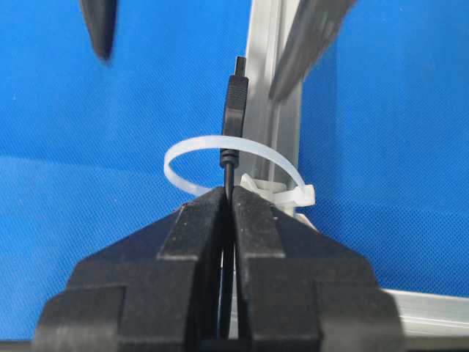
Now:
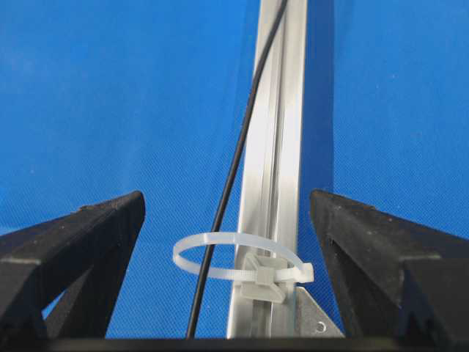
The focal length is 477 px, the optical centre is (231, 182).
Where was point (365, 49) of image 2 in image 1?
out of view
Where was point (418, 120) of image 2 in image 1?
[423, 52]
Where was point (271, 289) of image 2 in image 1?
hidden
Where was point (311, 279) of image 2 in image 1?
[312, 203]
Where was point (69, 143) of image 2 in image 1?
[54, 71]
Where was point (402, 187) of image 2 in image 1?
[407, 119]
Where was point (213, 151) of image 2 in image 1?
[208, 81]
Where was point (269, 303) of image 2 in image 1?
hidden
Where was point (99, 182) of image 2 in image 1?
[86, 112]
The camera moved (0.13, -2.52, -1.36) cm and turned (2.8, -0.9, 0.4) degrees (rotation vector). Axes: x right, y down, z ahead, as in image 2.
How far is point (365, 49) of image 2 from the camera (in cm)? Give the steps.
Same point in image 1: out of view, so can't triangulate
Depth by eye: about 32.2 cm
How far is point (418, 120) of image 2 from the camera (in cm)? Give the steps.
Same point in image 1: (423, 52)
Lens distortion: small
Without the rotation = (423, 52) rotated by (-2.8, 0.9, -0.4) degrees = (429, 75)
Shift in y = 75 - 120 = -45 px
Pixels from centre = 75 - 182 = -107 px
Depth = (focal length * move down - pixels from centre * move ahead) / shift = (477 * (-2.52) - (-107) * (-1.36)) / (-45) = (-1202.04 - 145.52) / (-45) = -1347.56 / (-45) = 29.9 cm
